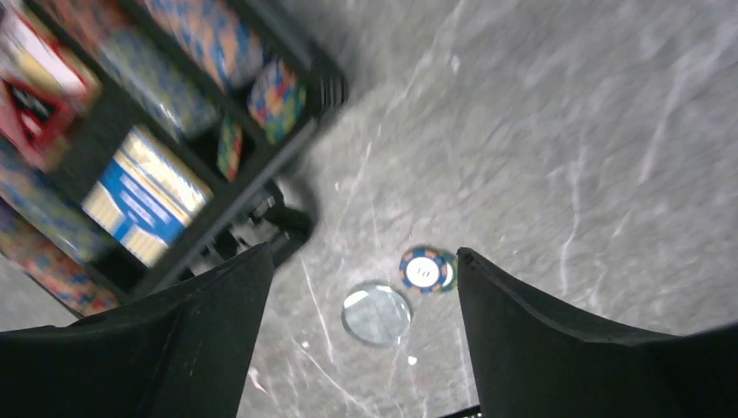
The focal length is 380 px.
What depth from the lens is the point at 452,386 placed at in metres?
0.360

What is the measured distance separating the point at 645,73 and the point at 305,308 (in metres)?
0.326

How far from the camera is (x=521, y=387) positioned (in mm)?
83

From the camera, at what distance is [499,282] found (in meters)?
0.104

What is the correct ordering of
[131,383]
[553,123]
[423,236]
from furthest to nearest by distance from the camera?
[423,236], [553,123], [131,383]

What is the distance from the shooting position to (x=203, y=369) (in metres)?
0.093

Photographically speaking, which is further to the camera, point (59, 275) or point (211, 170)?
point (59, 275)

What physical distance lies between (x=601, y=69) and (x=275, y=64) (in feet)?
0.699

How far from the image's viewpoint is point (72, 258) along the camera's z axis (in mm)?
303

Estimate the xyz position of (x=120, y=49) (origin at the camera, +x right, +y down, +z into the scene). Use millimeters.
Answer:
(-158, -98, 231)

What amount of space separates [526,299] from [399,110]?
21.2cm

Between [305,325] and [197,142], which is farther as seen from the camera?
[305,325]

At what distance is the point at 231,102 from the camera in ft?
0.805

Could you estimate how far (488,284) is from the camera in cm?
10.7

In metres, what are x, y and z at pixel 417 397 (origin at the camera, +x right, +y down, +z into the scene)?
(0.041, 0.189, 0.374)

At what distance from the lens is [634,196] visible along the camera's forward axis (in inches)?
10.62

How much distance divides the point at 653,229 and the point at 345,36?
0.266 metres
